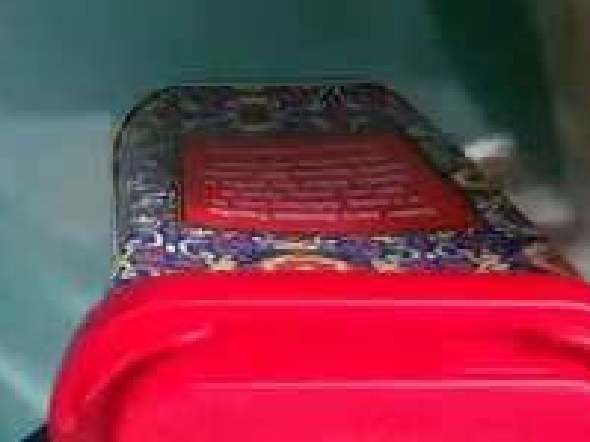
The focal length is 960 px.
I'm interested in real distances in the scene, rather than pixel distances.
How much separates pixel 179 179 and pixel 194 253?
0.02m

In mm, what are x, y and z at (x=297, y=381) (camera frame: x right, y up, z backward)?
(0, -11, -64)

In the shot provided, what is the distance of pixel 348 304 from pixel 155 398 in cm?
1.4

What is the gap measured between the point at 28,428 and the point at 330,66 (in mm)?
95

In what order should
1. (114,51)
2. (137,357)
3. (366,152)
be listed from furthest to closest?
1. (114,51)
2. (366,152)
3. (137,357)

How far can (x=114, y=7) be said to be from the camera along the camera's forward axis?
16.4cm

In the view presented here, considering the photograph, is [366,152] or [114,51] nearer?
[366,152]

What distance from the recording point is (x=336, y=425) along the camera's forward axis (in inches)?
2.58

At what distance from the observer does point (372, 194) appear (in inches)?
3.60

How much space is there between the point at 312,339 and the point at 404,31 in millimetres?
112

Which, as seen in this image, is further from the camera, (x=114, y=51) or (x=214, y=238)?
(x=114, y=51)

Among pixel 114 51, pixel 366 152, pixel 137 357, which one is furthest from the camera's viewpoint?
pixel 114 51

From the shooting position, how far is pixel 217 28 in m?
0.17

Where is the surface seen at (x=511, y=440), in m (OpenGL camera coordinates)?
(0.015, -0.015, -0.067)

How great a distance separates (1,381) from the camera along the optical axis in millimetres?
191

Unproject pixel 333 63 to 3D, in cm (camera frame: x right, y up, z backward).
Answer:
(0.6, 2.7, -17.0)

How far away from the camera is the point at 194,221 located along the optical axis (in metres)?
0.09

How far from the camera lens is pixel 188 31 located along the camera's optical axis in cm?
16.6

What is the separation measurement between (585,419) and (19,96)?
128 millimetres

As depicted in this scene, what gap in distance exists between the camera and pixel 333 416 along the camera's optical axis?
65 millimetres

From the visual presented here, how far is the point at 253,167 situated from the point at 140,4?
74mm

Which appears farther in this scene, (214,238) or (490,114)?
(490,114)

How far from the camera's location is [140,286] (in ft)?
0.22
